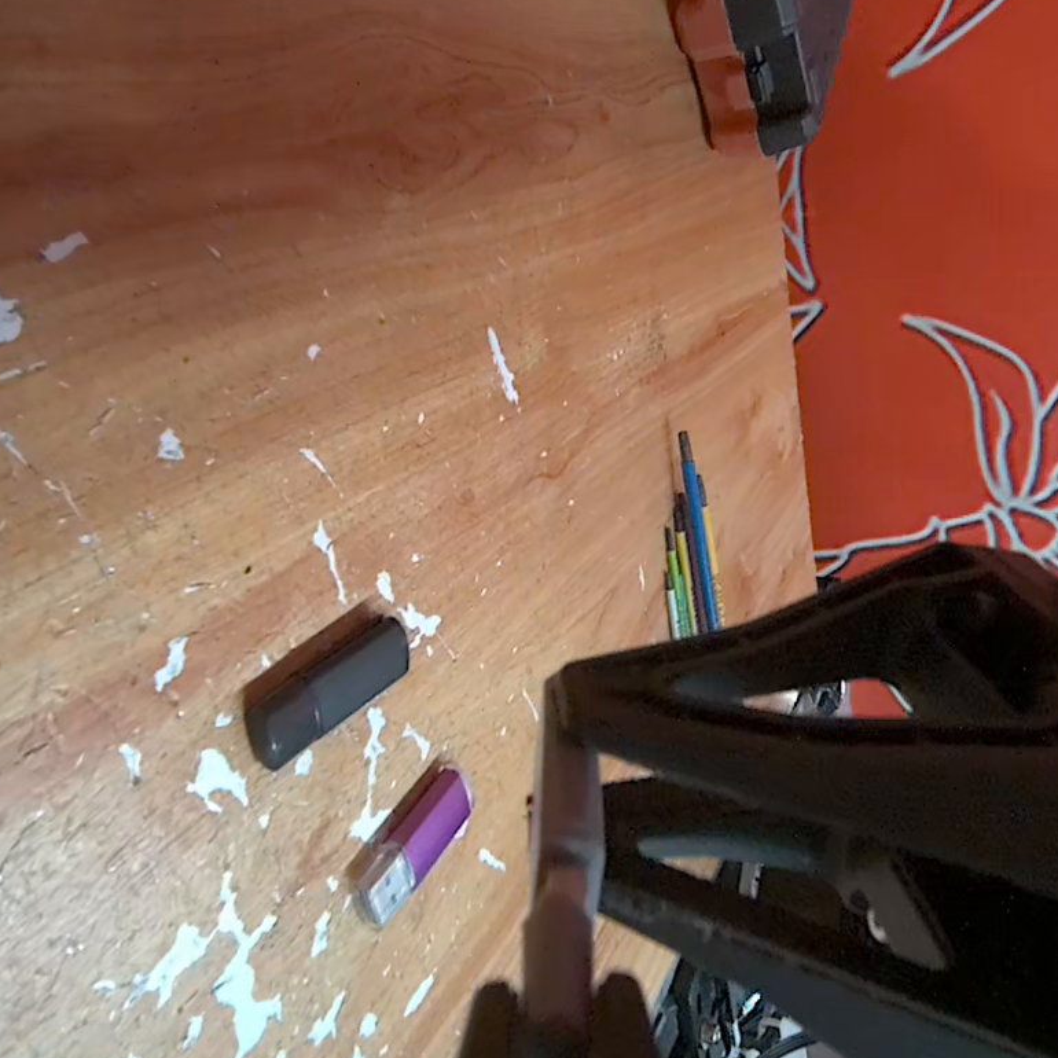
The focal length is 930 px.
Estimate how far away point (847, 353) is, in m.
0.732
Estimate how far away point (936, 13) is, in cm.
63.0
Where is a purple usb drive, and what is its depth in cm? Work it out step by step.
Location: (434, 812)
Endpoints: (362, 906), (463, 780)
Apparent size = √((463 - 362)² + (906 - 780)²) = 161 px
Real size ≈ 4.6 cm
Distance from the camera = focal length × real size / apparent size = 930 × 4.6 / 161 = 26.6 cm
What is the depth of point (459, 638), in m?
0.300
